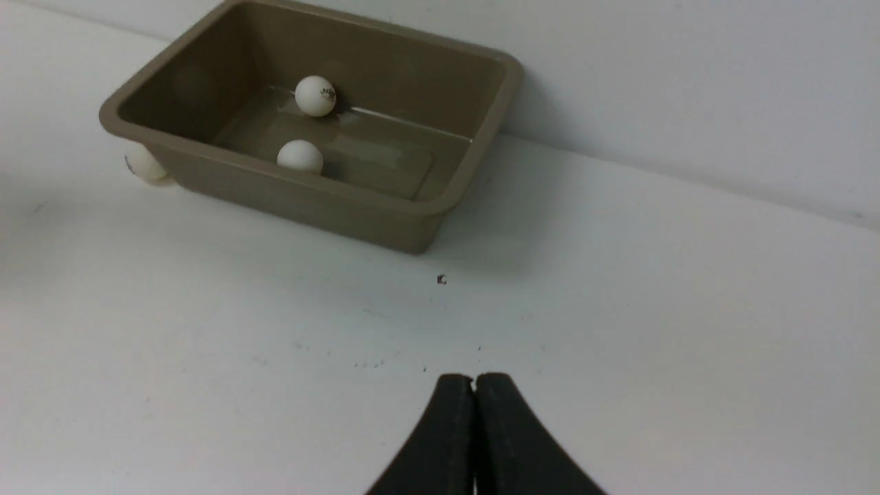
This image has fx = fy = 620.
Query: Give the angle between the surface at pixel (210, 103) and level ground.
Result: 79°
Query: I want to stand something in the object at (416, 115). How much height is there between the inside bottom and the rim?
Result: 89 millimetres
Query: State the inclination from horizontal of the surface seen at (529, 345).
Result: 0°
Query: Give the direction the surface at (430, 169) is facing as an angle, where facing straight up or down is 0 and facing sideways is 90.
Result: 0°
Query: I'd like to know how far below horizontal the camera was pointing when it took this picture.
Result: 50°
